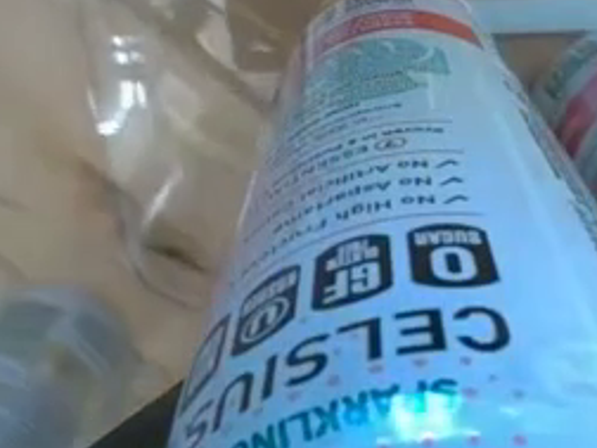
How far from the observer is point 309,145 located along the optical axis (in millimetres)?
110

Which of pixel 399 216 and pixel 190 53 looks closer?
pixel 399 216

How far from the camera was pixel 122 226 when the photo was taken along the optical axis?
0.782ft

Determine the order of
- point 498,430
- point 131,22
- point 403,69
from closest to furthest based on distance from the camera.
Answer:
point 498,430 < point 403,69 < point 131,22

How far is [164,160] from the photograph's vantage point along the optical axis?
0.750 ft

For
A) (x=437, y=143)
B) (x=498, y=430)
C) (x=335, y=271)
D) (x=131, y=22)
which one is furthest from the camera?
(x=131, y=22)

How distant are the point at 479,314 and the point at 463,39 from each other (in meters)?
0.097

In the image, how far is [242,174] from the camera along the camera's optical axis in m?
0.228

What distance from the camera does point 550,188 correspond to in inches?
3.72

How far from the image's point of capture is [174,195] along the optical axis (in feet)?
0.763

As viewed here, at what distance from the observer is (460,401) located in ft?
0.195

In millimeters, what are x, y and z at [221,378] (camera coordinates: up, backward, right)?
(-15, -74, -7)

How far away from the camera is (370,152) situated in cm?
9.9

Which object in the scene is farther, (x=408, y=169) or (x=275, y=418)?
(x=408, y=169)

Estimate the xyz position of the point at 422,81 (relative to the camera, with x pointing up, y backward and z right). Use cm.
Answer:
(2.2, -12.2, 2.0)

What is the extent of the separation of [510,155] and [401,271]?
34mm

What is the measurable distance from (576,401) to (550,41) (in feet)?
0.530

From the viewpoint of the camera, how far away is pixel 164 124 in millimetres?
225

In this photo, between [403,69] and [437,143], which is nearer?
[437,143]

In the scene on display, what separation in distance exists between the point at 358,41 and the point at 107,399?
5.58 inches

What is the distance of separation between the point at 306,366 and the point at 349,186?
0.030 m

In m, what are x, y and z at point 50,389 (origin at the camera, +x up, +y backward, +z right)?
(-0.045, -0.211, -0.067)

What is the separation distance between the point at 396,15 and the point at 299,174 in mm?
73
